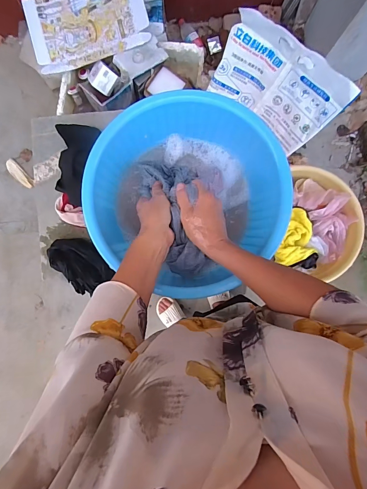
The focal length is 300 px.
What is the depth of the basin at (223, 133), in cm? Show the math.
Edge pixels: (81, 194), (293, 194)
Real span ≈ 39.9 cm
Apparent span = 293 - 81 = 212 px
Distance = focal length × real span / apparent span = 300 × 39.9 / 212 = 56.5 cm
